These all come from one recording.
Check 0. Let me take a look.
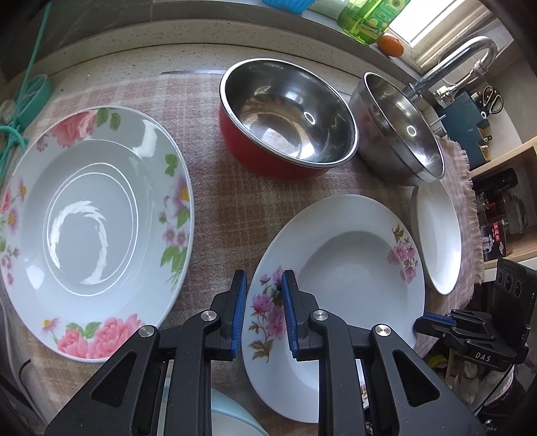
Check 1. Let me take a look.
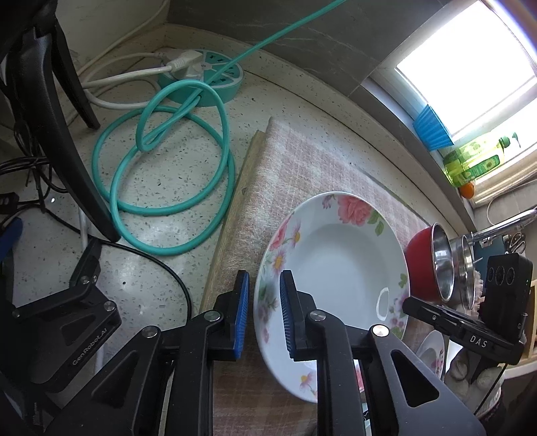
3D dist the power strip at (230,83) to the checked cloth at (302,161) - 135 millimetres
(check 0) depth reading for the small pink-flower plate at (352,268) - 162 millimetres
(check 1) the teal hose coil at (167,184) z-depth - 174 millimetres
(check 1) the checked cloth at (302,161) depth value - 207 millimetres
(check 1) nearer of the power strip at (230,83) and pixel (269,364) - pixel (269,364)
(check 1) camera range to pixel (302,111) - 296 millimetres
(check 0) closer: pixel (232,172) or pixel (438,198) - pixel (232,172)
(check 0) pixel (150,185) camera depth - 121 millimetres
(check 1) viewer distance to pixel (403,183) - 383 millimetres
